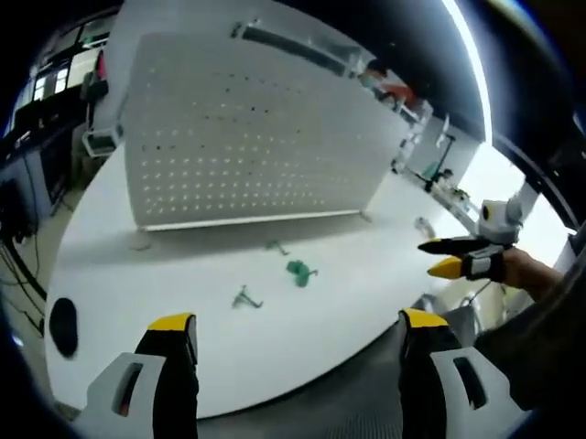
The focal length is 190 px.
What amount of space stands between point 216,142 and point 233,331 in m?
0.308

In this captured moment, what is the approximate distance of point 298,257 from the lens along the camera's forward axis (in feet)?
1.379

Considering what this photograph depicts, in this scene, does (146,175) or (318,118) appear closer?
(146,175)

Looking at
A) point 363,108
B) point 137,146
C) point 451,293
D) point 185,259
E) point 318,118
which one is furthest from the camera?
point 451,293

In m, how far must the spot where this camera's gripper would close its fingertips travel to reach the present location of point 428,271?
0.193

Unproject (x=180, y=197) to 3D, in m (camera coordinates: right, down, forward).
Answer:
(-0.221, -0.052, 0.325)

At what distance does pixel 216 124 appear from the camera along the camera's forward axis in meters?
0.274

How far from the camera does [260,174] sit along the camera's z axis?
38.8 centimetres

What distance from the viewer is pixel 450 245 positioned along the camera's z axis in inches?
9.72

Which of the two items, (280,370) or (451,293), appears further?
(451,293)

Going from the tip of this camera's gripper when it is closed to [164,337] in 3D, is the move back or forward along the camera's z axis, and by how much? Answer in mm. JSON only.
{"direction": "back", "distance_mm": 53}

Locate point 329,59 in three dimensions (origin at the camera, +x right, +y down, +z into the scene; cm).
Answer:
(46.8, -230.6, 198.3)

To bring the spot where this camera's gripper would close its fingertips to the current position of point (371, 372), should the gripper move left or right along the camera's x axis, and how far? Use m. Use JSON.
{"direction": "right", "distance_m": 0.132}

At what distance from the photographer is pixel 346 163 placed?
49.0 centimetres

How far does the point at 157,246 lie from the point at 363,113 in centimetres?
53.9

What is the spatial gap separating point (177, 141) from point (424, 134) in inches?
214.61

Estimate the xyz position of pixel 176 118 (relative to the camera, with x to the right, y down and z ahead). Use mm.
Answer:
(-187, -165, 229)

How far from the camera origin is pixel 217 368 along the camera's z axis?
0.194 metres

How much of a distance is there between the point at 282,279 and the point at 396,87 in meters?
4.485

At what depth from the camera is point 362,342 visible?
11.45 inches

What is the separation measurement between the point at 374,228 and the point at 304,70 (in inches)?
21.11

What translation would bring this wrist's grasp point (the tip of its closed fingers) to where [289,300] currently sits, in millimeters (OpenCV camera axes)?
(-8, 85, 202)

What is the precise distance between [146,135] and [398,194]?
1285 mm

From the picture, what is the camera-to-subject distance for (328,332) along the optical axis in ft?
0.967

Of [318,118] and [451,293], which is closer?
[318,118]

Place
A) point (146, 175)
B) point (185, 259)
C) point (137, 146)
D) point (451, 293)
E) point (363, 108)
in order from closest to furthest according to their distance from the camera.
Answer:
point (137, 146), point (146, 175), point (185, 259), point (363, 108), point (451, 293)

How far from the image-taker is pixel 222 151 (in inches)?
12.34
